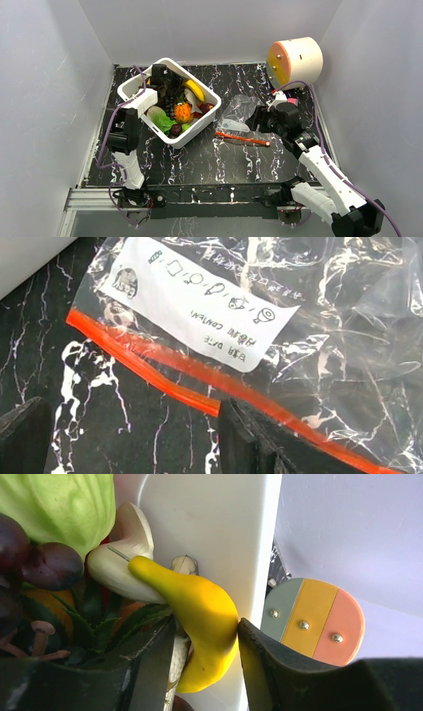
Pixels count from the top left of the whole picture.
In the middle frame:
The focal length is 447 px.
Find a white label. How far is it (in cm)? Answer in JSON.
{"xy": [195, 302], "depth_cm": 28.5}
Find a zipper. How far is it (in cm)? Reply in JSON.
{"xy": [166, 385], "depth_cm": 30.1}
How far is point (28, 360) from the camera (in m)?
0.388
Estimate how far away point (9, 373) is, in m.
0.395
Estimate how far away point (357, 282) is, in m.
0.292
